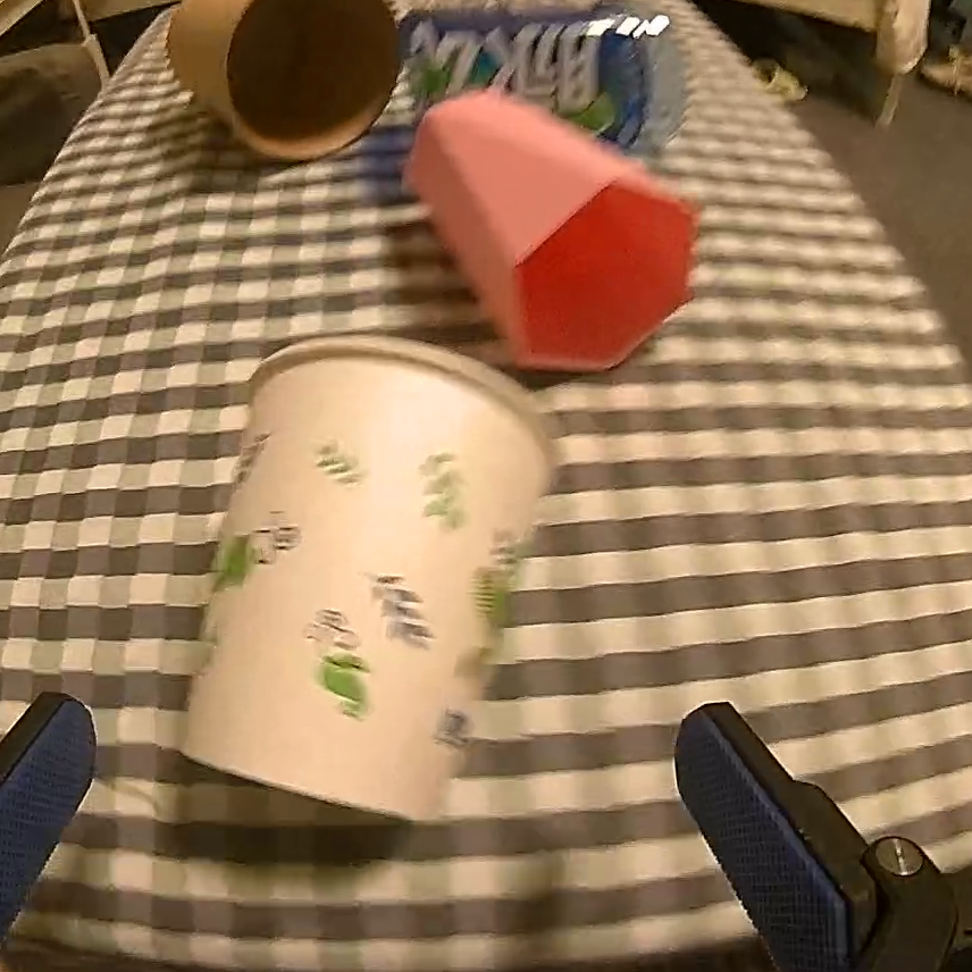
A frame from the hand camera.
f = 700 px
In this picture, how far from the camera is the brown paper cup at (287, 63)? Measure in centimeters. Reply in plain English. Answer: The depth of the brown paper cup at (287, 63) is 28.4 centimeters.
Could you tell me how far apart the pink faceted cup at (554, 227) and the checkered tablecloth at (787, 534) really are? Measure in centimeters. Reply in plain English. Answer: Measured in 3D, the distance from the pink faceted cup at (554, 227) to the checkered tablecloth at (787, 534) is 10.6 centimeters.
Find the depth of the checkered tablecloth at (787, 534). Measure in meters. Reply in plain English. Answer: From the viewpoint of this photo, the checkered tablecloth at (787, 534) is 0.174 meters away.
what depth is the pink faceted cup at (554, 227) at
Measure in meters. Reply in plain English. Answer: The camera sees the pink faceted cup at (554, 227) at a depth of 0.160 meters.
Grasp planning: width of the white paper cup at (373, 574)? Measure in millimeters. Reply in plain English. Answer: The span of the white paper cup at (373, 574) from edge to edge is 55 millimeters.
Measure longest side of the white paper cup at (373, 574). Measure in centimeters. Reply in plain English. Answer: Based on the photo, the length of the white paper cup at (373, 574) is estimated at 8.2 centimeters.
